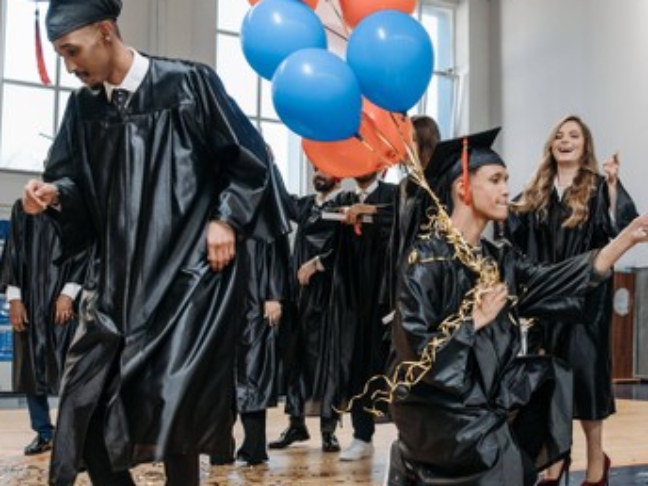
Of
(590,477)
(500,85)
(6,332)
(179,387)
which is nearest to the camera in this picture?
(179,387)

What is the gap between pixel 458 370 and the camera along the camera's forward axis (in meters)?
2.66

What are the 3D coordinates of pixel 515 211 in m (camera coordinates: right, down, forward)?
(0.88, -0.14, 3.89)

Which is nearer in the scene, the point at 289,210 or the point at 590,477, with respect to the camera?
the point at 289,210

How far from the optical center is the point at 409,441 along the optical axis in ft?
9.18

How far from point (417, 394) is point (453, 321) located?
269 mm

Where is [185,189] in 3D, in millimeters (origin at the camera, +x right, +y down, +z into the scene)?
(-404, -155, 2526)

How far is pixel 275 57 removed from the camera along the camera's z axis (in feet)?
12.7

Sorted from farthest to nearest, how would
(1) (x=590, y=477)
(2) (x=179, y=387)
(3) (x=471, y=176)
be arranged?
1. (1) (x=590, y=477)
2. (3) (x=471, y=176)
3. (2) (x=179, y=387)

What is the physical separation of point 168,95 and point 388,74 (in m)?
1.18

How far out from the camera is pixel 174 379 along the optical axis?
2344 millimetres

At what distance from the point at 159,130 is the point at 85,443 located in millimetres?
923

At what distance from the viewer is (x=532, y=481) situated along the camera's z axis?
2769mm

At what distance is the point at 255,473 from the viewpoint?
14.1ft

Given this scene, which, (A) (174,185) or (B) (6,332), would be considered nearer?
(A) (174,185)

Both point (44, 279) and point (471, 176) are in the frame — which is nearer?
point (471, 176)

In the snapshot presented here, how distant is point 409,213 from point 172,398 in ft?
4.36

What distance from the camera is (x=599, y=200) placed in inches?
147

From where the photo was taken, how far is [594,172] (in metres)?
3.78

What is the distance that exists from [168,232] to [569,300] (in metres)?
1.38

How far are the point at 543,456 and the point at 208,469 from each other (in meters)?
2.14

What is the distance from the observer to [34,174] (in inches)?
481

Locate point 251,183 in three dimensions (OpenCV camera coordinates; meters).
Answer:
(-0.21, -0.17, 2.54)
